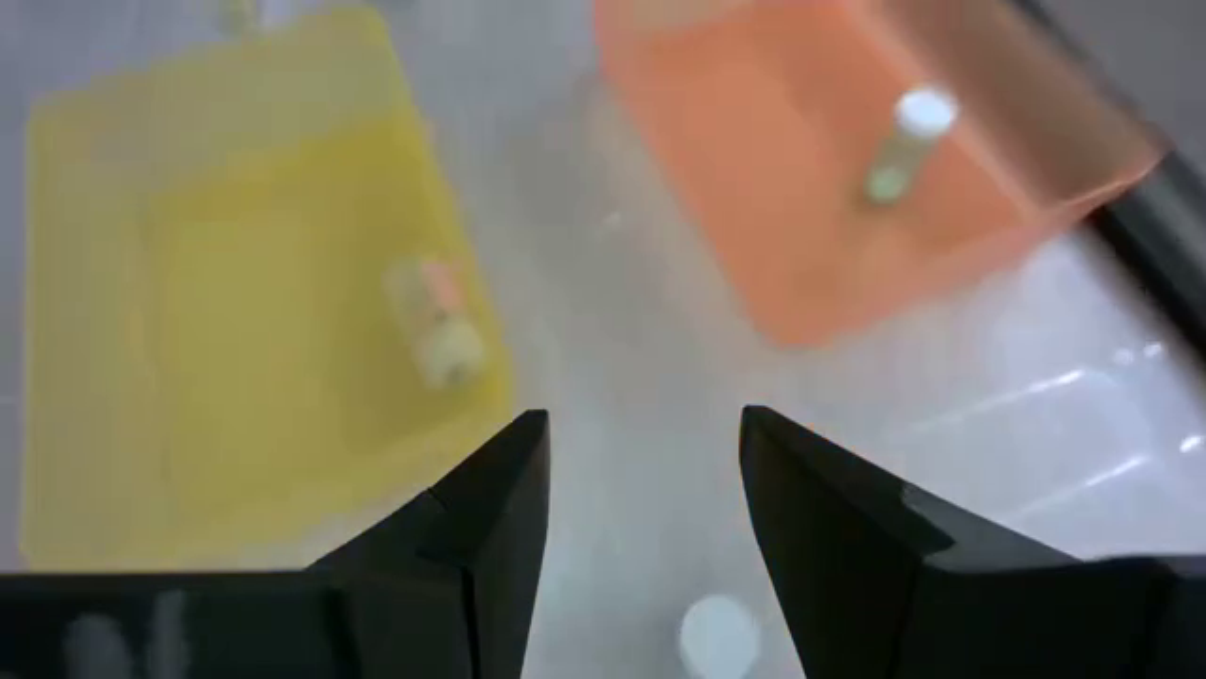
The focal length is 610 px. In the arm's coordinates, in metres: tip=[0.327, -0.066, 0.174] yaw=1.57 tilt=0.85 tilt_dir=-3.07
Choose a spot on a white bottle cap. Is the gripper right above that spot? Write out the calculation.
White bottle cap: at (717, 638)
Spot straight below the gripper: (658, 568)
Offset right in the picture ≈ 0.017 m
Offset up in the picture ≈ -0.029 m
Picture right, in the arm's axes = (cos(yaw), sin(yaw)) = (cos(1.57), sin(1.57)) = (0.001, 1.000)
Picture up, in the arm's axes = (-sin(yaw), cos(yaw)) = (-1.000, 0.001)
Move = offset right * picture right + offset up * picture up = 0.017 * (0.001, 1.000) + (-0.029) * (-1.000, 0.001) = (0.029, 0.017) m
New position = tip + move = (0.327, -0.066) + (0.029, 0.017) = (0.356, -0.049) m
Distance to move = sqrt(0.029^2 + 0.017^2) = 0.034 m
Lined up (within 0.02 m)? 0.034 >= 0.02, so no
